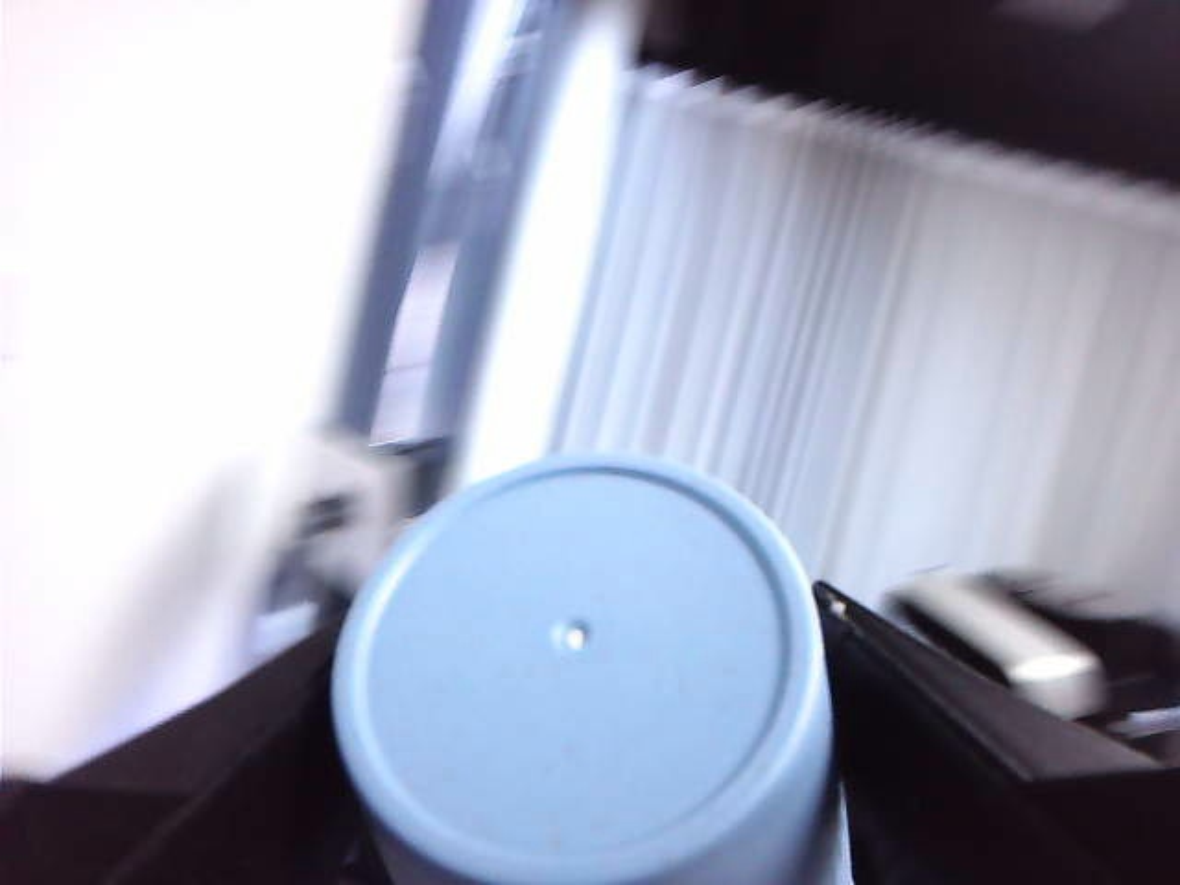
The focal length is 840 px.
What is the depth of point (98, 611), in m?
1.089
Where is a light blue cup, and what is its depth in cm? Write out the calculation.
Position in the image: (579, 683)
Endpoints: (334, 671), (823, 671)
Apparent size = 823 - 334 = 489 px
Real size ≈ 5.6 cm
Distance = focal length × real size / apparent size = 840 × 5.6 / 489 = 9.6 cm
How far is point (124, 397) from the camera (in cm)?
107.4
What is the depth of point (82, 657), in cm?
107.5
